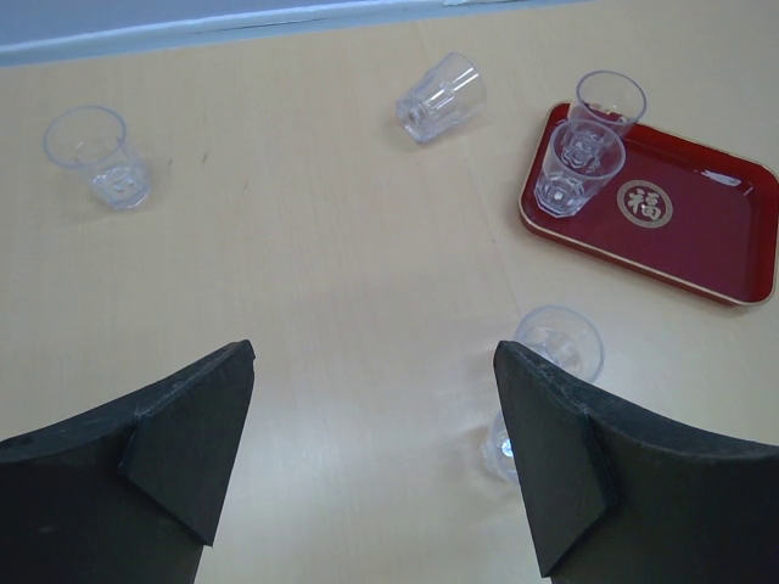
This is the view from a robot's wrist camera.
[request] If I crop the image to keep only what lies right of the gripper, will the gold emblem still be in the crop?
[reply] yes
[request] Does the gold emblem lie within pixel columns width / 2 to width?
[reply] yes
